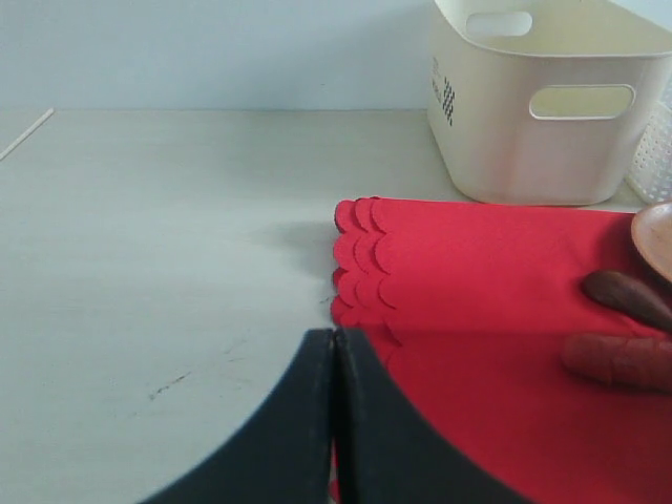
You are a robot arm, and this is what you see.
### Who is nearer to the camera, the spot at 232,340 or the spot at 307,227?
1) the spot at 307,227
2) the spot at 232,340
2

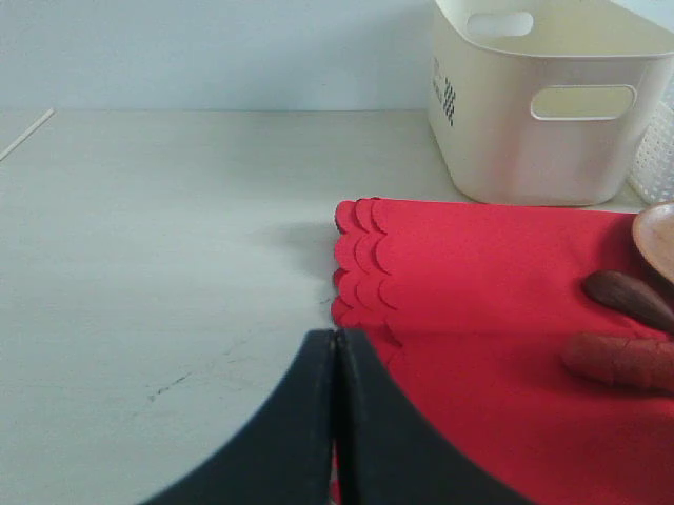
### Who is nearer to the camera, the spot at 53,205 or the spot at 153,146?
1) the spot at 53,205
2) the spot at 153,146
1

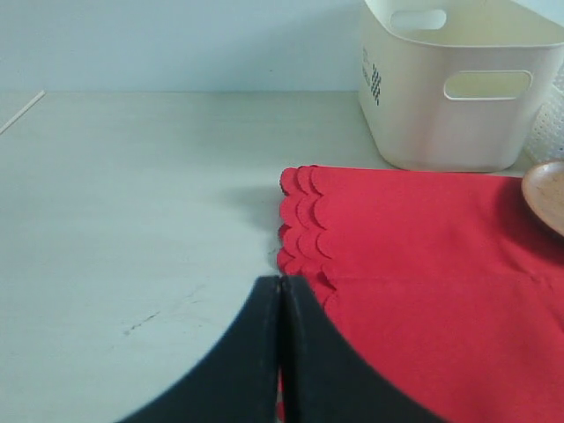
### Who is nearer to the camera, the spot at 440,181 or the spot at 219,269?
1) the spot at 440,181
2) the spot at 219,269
2

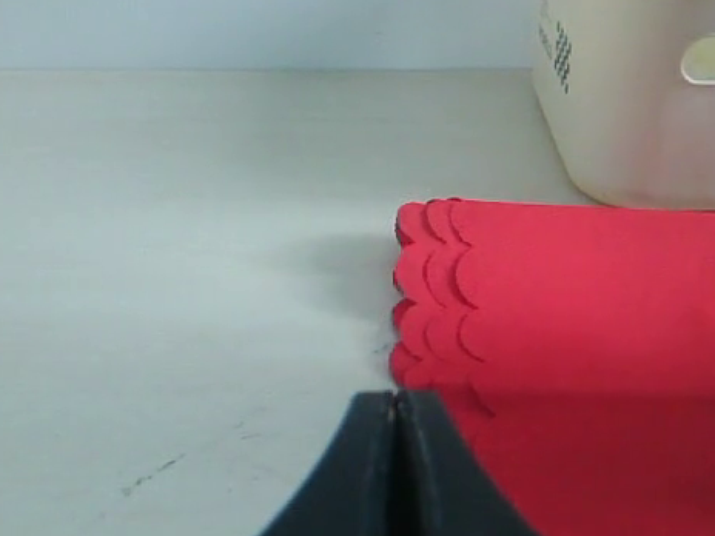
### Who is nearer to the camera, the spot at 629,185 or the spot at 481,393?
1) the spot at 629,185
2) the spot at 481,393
2

